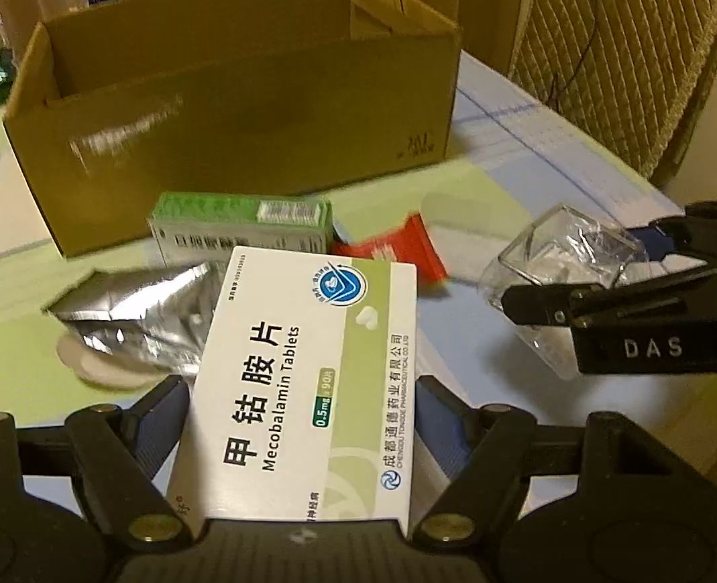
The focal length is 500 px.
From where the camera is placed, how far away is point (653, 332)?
0.128m

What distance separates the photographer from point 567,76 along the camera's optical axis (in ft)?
2.857

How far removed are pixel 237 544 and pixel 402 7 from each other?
0.439 meters

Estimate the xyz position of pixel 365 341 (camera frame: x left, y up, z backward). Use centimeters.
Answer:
(-0.2, -1.6, -15.6)

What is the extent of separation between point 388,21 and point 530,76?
66.9 centimetres

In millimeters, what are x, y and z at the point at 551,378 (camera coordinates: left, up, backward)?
(-121, -55, -291)

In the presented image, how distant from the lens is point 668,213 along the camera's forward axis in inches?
15.96

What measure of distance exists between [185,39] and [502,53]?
2.844 feet

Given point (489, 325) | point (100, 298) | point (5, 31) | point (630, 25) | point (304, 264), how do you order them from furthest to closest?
point (5, 31)
point (630, 25)
point (489, 325)
point (100, 298)
point (304, 264)

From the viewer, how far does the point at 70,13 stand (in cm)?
35.7

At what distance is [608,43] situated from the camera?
0.758 m

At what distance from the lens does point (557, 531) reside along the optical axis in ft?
0.195

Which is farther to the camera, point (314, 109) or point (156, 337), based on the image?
point (314, 109)

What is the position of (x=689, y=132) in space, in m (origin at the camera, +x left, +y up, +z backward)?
(-0.621, 0.276, -0.738)

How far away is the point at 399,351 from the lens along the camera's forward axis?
0.510 ft

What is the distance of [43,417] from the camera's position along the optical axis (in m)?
0.248

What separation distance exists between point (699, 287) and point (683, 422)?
0.204 metres

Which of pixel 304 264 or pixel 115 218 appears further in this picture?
pixel 115 218

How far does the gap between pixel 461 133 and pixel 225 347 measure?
389 mm

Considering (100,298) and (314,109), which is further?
(314,109)

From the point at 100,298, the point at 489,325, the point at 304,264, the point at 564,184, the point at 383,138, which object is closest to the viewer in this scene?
the point at 304,264

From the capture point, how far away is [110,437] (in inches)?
3.27

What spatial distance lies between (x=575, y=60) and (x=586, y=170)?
1.833 feet
